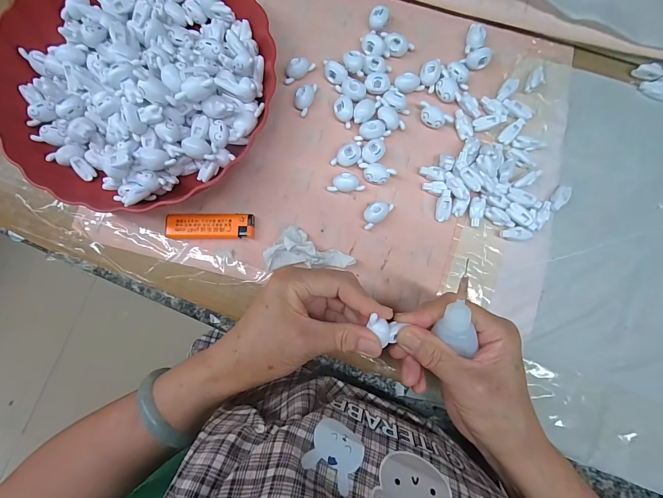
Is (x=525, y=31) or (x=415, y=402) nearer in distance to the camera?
(x=415, y=402)

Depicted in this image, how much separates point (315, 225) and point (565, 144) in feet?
0.840

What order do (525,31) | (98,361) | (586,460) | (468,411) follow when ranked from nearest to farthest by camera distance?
(468,411) < (586,460) < (525,31) < (98,361)

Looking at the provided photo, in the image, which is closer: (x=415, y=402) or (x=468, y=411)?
(x=468, y=411)

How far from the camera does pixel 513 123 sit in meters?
0.312

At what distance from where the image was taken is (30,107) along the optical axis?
0.285 metres

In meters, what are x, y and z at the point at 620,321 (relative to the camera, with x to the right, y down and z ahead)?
(0.264, 0.066, 0.305)

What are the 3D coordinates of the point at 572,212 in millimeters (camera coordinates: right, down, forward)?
(225, -34, 308)

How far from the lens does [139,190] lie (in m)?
0.266

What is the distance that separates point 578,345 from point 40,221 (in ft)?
1.690

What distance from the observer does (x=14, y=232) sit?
31.0 cm

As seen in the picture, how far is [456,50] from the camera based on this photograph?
1.070 feet

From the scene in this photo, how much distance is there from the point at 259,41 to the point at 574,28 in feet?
0.984

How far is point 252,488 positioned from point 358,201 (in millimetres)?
232

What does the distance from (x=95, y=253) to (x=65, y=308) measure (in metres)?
1.688

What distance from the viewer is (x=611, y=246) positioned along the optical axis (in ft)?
1.013

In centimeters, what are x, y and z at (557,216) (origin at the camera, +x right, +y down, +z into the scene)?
(21.2, -3.1, 30.9)

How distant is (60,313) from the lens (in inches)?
60.61

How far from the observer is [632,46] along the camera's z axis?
31.6 centimetres

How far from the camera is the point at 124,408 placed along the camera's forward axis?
23.9 cm

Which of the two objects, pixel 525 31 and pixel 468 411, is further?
pixel 525 31

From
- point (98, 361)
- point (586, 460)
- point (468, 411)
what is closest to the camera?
point (468, 411)

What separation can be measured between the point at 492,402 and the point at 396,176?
0.200 m
